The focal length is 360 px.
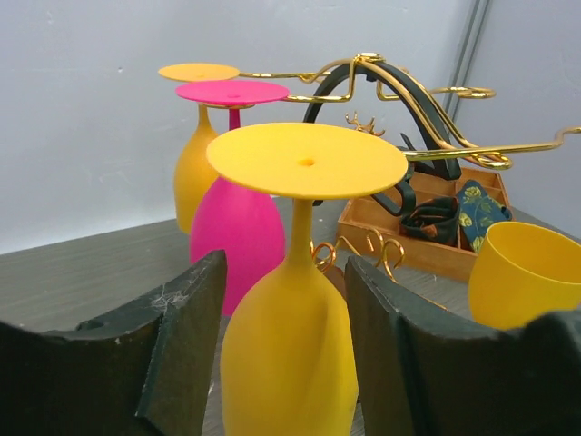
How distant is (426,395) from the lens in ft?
0.21

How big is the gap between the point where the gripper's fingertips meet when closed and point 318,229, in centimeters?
44.9

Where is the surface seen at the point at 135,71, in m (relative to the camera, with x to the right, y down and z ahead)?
(-0.217, -0.207, 0.493)

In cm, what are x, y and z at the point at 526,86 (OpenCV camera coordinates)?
(46.8, -26.3, 69.6)

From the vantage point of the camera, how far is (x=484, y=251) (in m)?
0.29

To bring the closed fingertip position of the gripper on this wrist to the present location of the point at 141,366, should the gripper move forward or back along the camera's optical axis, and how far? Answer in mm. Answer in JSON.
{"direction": "back", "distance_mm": 85}

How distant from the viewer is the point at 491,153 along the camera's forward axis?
0.17m

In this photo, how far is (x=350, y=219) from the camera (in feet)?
2.00

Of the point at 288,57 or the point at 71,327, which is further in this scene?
the point at 288,57

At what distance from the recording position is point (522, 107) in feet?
2.33

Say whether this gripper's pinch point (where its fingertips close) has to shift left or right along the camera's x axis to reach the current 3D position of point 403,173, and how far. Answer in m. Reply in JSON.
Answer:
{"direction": "right", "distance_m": 0.040}

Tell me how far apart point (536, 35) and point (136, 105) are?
727 millimetres

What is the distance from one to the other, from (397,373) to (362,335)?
36 mm

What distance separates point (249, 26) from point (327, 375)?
536mm

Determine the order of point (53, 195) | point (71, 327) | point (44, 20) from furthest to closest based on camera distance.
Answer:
point (53, 195), point (44, 20), point (71, 327)

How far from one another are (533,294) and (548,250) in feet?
0.25

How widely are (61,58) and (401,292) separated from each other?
20.58 inches

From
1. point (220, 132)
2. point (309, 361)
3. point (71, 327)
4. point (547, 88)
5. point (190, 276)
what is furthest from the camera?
point (547, 88)

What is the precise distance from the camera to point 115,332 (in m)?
0.07

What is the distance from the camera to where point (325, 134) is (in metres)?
0.15

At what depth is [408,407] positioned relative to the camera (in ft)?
0.24

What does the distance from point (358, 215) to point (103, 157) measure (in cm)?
41.2

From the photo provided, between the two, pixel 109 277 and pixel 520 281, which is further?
pixel 109 277

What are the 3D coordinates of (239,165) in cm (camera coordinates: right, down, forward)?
(-1.8, -1.8, 12.1)

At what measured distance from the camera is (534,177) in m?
0.72

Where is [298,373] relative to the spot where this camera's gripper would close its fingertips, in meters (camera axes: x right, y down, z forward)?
(0.006, 0.050, 0.004)

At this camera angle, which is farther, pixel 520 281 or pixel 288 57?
pixel 288 57
